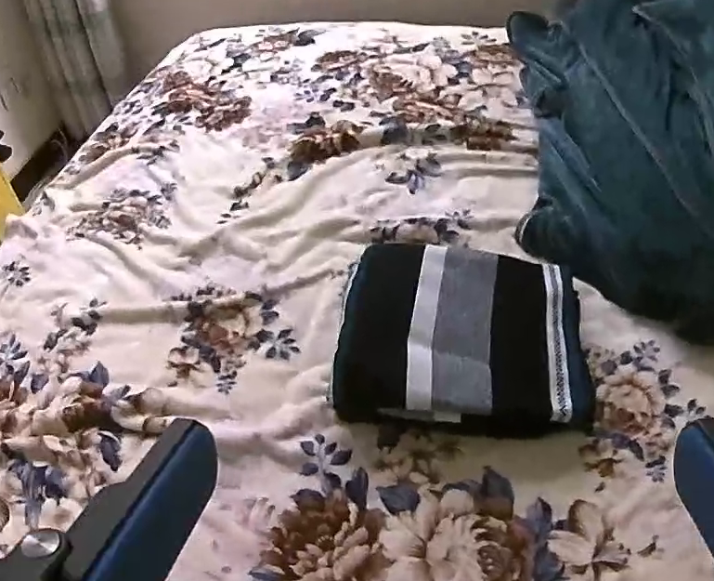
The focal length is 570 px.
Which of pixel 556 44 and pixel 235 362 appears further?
pixel 556 44

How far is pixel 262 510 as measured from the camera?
2.047ft

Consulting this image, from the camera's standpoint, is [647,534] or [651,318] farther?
[651,318]

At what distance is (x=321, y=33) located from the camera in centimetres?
143.2

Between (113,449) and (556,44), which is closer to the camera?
(113,449)

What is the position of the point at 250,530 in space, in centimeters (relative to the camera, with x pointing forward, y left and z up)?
(60.8, 12.9, -27.3)

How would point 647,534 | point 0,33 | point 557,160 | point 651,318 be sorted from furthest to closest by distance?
point 0,33, point 557,160, point 651,318, point 647,534

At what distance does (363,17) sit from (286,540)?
64.20 inches

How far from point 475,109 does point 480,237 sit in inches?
14.49

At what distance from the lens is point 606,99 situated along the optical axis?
911 millimetres

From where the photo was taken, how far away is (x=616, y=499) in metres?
0.591

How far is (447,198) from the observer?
37.07 inches

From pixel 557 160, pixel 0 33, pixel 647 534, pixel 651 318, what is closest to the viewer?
pixel 647 534

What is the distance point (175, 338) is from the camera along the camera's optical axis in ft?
2.623

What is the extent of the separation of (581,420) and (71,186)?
110.5 cm

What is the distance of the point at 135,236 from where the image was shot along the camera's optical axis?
961mm

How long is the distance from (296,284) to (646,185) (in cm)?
55.1

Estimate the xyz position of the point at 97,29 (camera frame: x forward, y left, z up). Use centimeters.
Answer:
(174.6, 96.5, 89.8)

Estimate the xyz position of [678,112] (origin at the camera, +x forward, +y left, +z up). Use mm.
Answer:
(807, -529, 295)

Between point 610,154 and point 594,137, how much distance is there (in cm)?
5.9

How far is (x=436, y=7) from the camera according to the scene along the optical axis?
1.647m

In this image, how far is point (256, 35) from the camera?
149.1 cm

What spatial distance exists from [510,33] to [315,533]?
1.142 m
